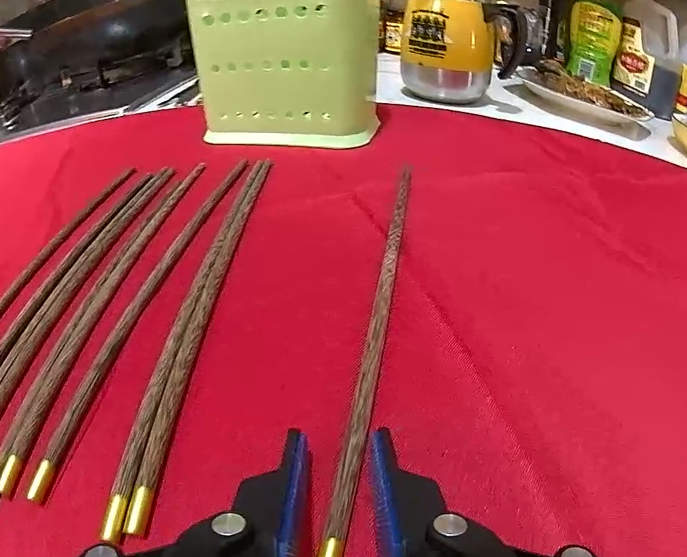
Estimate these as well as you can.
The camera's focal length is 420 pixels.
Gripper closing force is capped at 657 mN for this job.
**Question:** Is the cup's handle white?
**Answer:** No, the cup's handle is black.

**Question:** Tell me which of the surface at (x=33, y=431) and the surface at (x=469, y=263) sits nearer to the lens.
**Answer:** The surface at (x=33, y=431)

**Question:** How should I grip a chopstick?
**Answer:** Gently, across its thin shaft.

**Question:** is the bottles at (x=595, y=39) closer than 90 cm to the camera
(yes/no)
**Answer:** Yes

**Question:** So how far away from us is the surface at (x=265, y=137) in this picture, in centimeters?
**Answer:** 32 cm

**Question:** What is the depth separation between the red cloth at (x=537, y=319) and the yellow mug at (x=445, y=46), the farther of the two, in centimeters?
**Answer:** 21 cm

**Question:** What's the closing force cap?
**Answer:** 657 mN

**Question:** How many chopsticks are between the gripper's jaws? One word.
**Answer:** One

